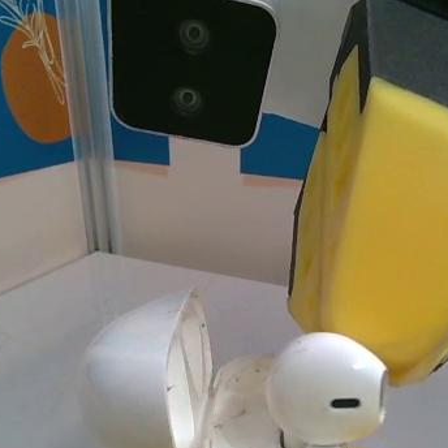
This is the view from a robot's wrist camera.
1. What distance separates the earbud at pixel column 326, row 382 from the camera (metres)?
0.063 m
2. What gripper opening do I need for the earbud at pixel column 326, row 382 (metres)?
0.016 m
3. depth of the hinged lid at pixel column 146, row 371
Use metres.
0.064 m
